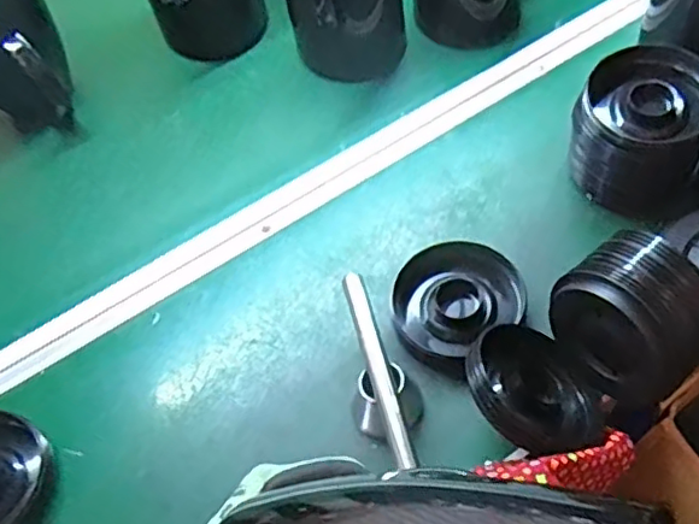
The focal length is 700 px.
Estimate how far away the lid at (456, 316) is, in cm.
65.0
